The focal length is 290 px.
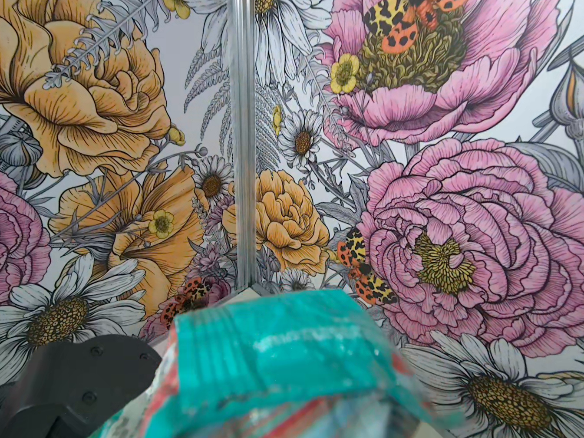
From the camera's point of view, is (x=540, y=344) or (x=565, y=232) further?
(x=540, y=344)

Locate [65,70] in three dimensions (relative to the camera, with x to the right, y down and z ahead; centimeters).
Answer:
(-34.9, -21.5, 43.9)

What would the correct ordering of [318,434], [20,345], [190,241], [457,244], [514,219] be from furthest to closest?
[190,241], [20,345], [457,244], [514,219], [318,434]

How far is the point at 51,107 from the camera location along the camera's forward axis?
1.448 feet

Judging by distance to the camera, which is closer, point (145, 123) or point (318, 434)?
point (318, 434)

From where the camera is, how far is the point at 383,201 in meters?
0.530

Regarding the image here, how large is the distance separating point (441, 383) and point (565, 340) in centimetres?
21.9

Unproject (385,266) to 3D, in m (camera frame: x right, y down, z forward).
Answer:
(0.178, 0.086, 0.562)

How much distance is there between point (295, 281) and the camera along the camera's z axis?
77.0 centimetres

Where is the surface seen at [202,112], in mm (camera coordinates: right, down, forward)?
(-196, -215, 626)

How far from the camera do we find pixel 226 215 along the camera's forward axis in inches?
30.43

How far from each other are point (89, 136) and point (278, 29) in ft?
1.309

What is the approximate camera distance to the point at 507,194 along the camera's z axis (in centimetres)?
40.1

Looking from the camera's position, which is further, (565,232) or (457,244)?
(457,244)

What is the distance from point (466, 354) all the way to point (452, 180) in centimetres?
27.7

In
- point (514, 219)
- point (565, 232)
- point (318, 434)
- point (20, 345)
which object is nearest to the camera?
point (318, 434)

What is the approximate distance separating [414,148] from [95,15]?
53.6 centimetres

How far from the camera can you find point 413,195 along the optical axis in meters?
0.490

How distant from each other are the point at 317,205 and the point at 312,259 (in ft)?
0.436

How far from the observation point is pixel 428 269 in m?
0.505

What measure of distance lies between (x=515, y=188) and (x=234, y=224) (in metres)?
0.615

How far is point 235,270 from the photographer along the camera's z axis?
875 mm

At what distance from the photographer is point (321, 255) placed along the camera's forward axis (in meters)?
0.675
